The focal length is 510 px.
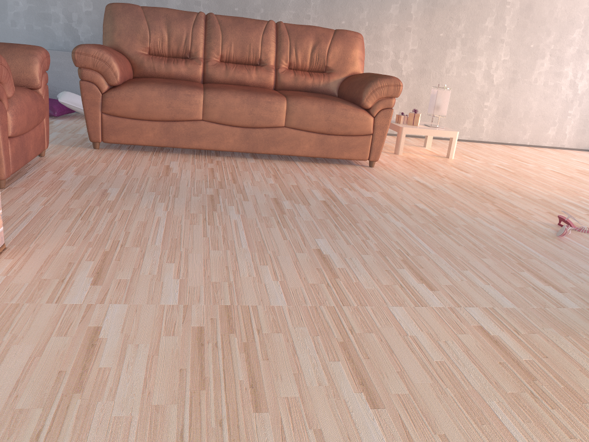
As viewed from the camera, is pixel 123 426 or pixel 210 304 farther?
pixel 210 304

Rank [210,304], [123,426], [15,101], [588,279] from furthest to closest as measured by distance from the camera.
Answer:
[15,101]
[588,279]
[210,304]
[123,426]

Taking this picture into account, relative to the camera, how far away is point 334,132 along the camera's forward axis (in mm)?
3576

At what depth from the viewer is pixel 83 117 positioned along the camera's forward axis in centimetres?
452

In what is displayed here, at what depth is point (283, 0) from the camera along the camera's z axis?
4874 mm

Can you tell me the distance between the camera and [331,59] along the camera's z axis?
13.5 ft

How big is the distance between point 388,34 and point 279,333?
4.44 m

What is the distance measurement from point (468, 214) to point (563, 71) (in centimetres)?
381

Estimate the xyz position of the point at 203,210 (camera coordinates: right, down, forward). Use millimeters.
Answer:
(-424, -47, 2374)

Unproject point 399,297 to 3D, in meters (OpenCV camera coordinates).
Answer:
(0.35, 0.26, 1.72)

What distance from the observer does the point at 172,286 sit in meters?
1.62

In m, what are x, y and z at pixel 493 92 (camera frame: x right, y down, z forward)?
(2.17, -1.40, 5.55)

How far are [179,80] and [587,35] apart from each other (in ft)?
14.8

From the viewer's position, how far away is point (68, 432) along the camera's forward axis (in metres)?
0.99

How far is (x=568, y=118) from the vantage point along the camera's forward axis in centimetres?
581

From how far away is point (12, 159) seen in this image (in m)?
2.41

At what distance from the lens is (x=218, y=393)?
1146mm

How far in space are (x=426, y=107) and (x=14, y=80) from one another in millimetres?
4032

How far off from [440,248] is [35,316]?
159 cm

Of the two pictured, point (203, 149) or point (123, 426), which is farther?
point (203, 149)

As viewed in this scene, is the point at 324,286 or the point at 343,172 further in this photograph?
the point at 343,172

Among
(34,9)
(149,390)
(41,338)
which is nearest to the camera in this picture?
(149,390)

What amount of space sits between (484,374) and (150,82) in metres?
2.86
